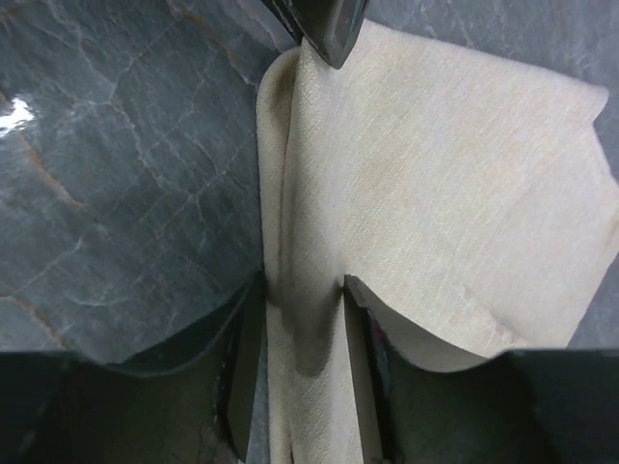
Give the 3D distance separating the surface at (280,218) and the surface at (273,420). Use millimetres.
87 millimeters
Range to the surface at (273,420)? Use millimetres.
162 millimeters
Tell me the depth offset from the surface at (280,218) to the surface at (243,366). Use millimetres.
-48 millimeters
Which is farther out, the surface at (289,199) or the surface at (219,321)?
The surface at (289,199)
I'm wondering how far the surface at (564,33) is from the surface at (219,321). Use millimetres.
303 millimeters
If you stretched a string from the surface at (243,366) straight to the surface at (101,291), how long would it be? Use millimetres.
59 millimeters
